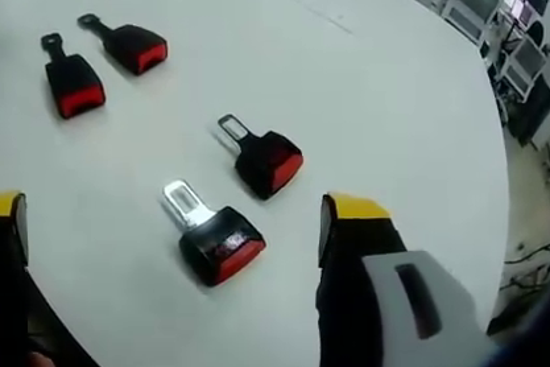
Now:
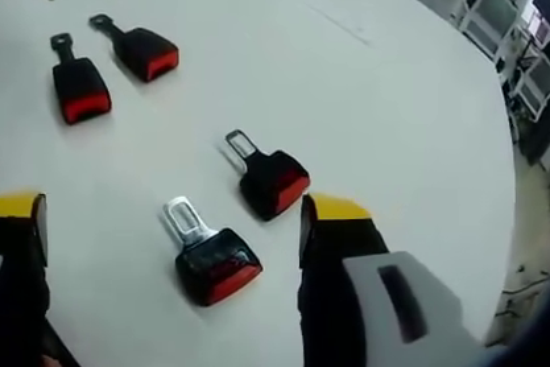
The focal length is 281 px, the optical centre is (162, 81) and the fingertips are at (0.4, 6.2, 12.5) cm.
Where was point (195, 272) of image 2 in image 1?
[200, 252]
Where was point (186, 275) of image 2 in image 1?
[191, 255]
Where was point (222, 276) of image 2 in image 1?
[227, 254]
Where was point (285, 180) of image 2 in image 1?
[279, 158]
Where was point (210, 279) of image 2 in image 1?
[216, 257]
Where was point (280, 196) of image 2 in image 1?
[275, 173]
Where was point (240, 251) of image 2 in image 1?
[243, 228]
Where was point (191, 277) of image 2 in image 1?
[197, 257]
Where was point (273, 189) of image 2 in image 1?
[269, 167]
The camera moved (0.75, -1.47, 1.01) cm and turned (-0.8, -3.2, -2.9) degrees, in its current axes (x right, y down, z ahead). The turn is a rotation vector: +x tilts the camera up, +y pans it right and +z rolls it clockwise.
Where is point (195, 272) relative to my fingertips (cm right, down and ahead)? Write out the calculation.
Match in image 1: (200, 252)
Lens distortion: too large to triangulate
Depth: about 16.4 cm
Right of the camera: about 2.3 cm
Down from the camera: about 13.5 cm
From the fingertips = (right, down, depth) - fingertips = (2.3, 13.5, 16.4) - (0.4, 6.2, 12.5) = (1.9, 7.3, 3.9) cm
Would the fingertips close on that exact spot? no
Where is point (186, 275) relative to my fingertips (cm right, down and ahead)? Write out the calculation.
Match in image 1: (191, 255)
Lens distortion: too large to triangulate
Depth: about 16.9 cm
Right of the camera: about 1.8 cm
Down from the camera: about 14.2 cm
From the fingertips = (right, down, depth) - fingertips = (1.8, 14.2, 16.9) - (0.4, 6.2, 12.5) = (1.4, 8.0, 4.4) cm
Would the fingertips close on that exact spot? no
